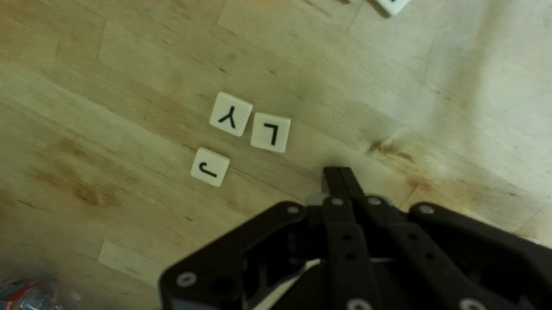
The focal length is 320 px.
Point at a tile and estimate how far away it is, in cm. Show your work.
Location: (271, 126)
Edge pixels: (252, 128), (288, 136)
Size in pixels = √((288 - 252)² + (136 - 128)²) = 37 px
Physical size ≈ 1.9 cm
Depth = focal length · physical size / size in pixels = 320 · 1.9 / 37 = 16.4 cm
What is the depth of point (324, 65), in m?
0.152
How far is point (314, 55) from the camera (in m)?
0.150
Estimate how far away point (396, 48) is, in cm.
14.4
